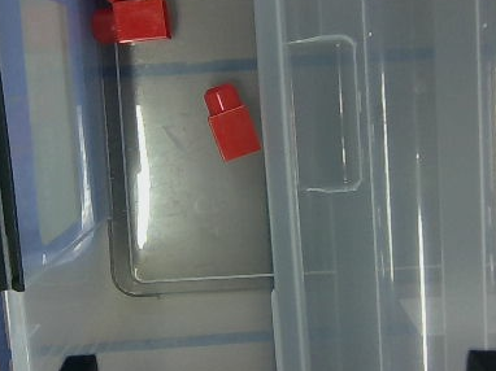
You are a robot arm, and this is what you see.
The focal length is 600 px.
Judging from the image, the red block at 230,119 is about 58 millimetres long.
Side to side, the width of the red block at 230,119 is about 32 millimetres.
From the lens, the red block at 230,119 is about 463 millimetres away.
